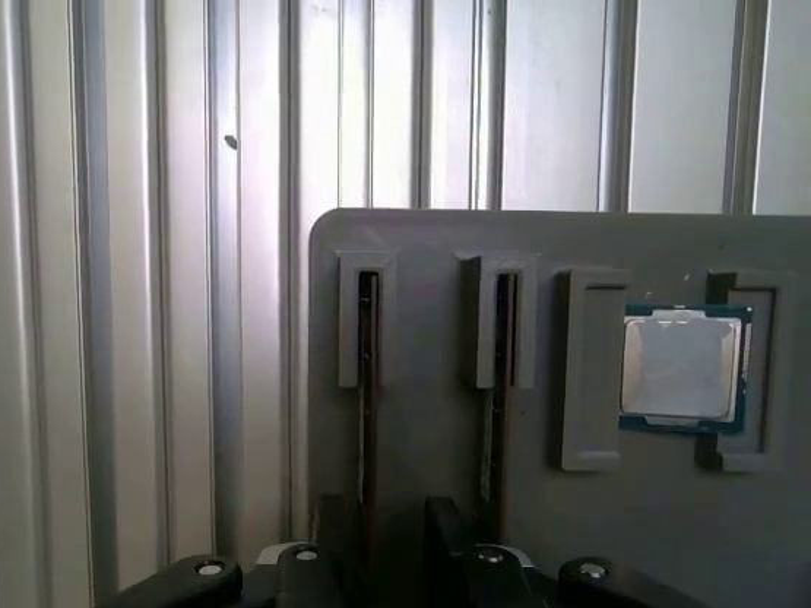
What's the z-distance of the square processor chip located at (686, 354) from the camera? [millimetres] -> 163 millimetres
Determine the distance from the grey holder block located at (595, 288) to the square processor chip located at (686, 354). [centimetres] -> 3 centimetres
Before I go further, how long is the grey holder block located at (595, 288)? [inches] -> 2 inches
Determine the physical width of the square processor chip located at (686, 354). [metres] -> 0.03 metres
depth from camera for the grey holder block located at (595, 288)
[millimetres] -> 163 millimetres
